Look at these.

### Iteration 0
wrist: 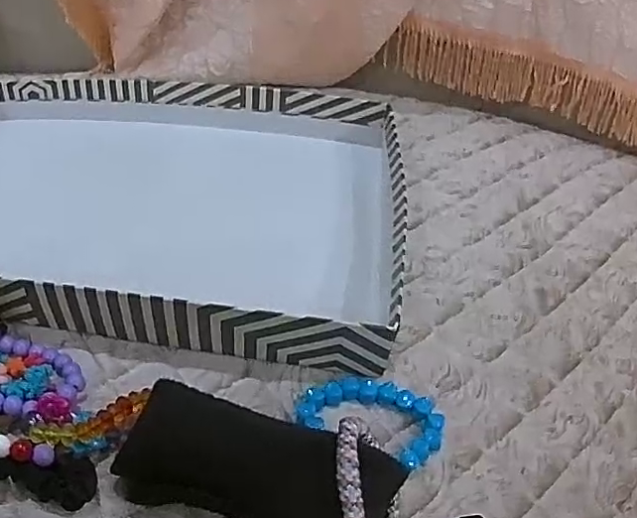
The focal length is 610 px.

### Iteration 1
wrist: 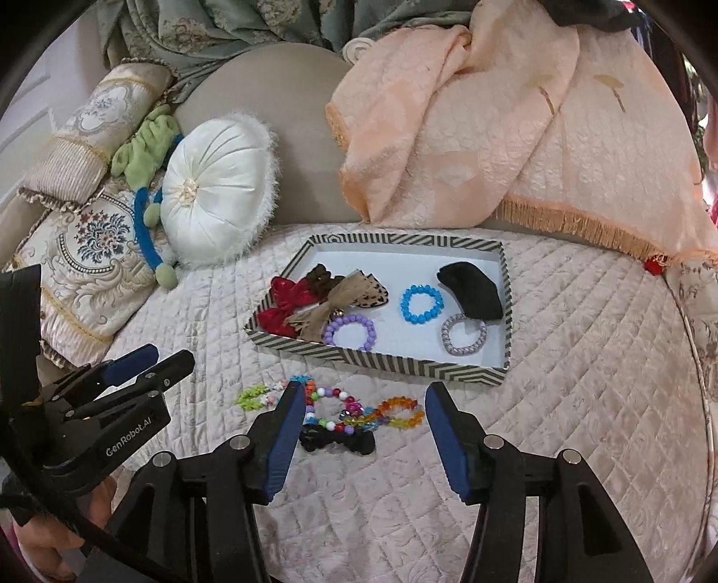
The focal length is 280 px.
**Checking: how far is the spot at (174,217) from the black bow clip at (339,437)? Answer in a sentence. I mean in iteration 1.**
The distance of the spot at (174,217) from the black bow clip at (339,437) is about 0.647 meters.

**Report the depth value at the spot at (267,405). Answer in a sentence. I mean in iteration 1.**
From where the picture was taken, the spot at (267,405) is about 0.302 meters away.

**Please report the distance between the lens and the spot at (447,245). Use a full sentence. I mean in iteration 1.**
The distance between the camera and the spot at (447,245) comes out to 0.407 meters.

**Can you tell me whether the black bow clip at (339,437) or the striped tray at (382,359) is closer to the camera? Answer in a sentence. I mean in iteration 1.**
Between the black bow clip at (339,437) and the striped tray at (382,359), the one that comes first in depth is the black bow clip.

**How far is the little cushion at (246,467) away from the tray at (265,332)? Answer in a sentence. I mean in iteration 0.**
distance from the little cushion at (246,467) to the tray at (265,332) is roughly 0.079 meters

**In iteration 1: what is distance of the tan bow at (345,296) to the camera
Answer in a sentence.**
From where the picture was taken, the tan bow at (345,296) is about 0.347 meters away.

